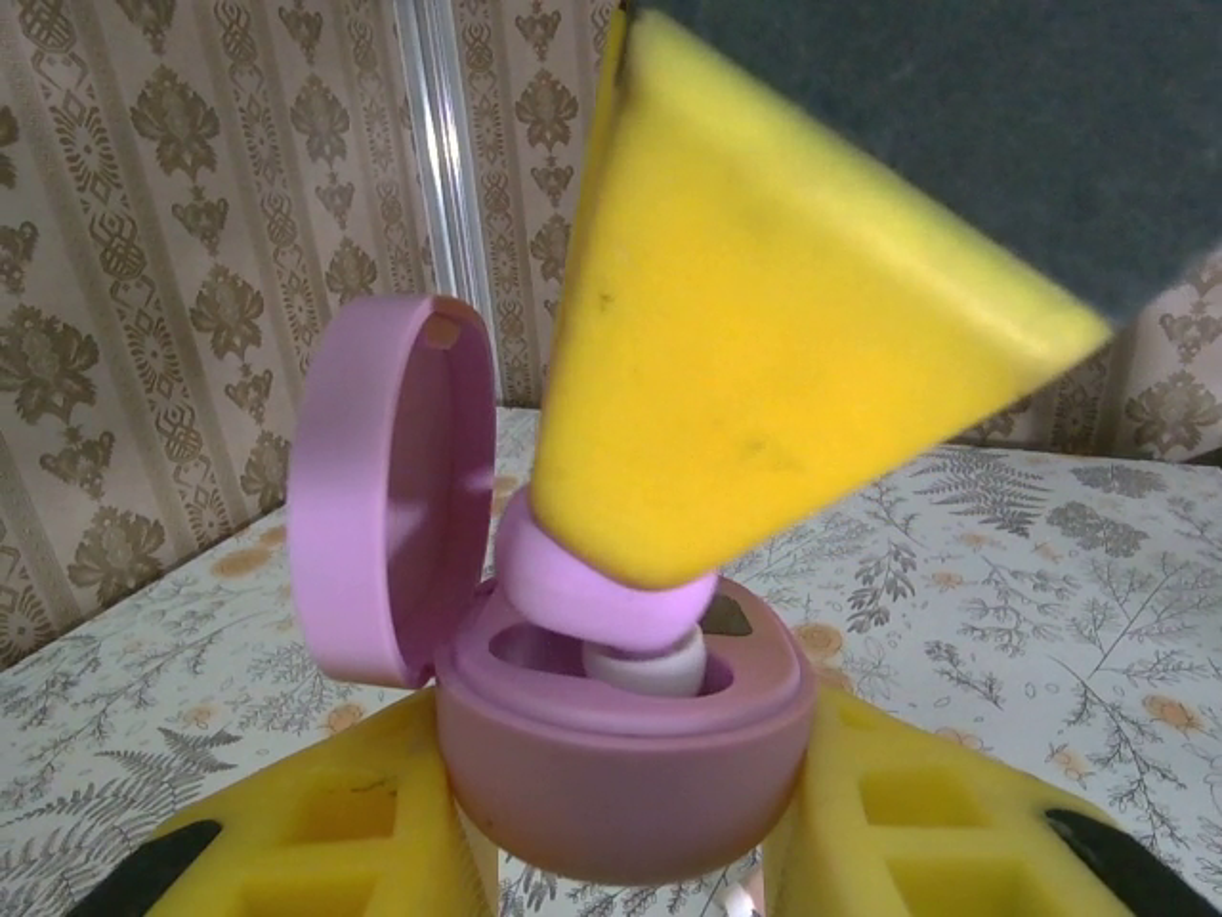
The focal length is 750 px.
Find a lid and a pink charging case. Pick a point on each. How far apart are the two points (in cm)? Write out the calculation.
Lid: at (417, 453), depth ≈ 9.1 cm
Pink charging case: at (608, 784), depth ≈ 6.0 cm
Difference across the image ≈ 3.6 cm
Depth difference = 9.1 − 6.0 = 3.1 cm
Straight-line distance = √(difference across the image² + depth difference²) = √(3.6² + 3.1²) = 4.8 cm
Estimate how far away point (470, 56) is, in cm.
73.1
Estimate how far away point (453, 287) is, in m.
0.816
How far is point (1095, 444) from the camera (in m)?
0.650
